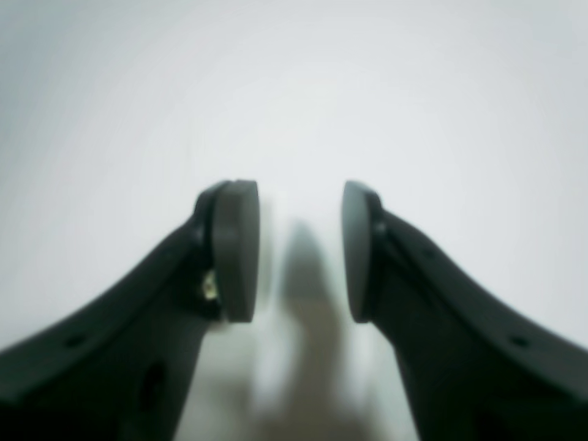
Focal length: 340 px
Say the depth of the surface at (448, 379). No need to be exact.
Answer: Approximately 64mm.
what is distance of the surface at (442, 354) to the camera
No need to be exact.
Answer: Approximately 65mm.
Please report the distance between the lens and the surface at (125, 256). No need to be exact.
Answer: Approximately 150mm.
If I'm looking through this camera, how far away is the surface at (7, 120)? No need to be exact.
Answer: Approximately 174mm.
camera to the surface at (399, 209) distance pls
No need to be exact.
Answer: Approximately 158mm.
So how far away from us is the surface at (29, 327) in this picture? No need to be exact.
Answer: Approximately 140mm.
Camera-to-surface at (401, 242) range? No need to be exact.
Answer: Approximately 81mm.
